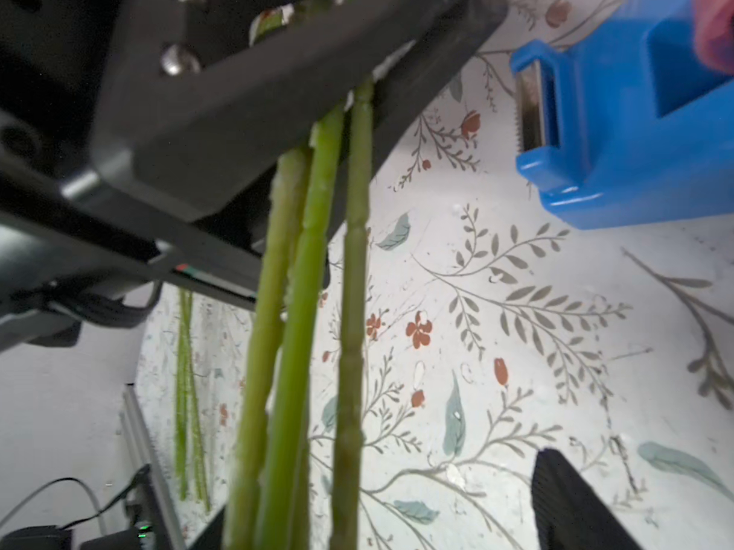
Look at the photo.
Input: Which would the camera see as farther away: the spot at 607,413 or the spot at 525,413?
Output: The spot at 525,413
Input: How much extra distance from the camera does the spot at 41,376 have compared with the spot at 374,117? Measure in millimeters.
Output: 601 mm
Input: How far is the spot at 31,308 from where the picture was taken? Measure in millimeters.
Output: 117 mm
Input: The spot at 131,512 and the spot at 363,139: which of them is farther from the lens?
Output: The spot at 131,512
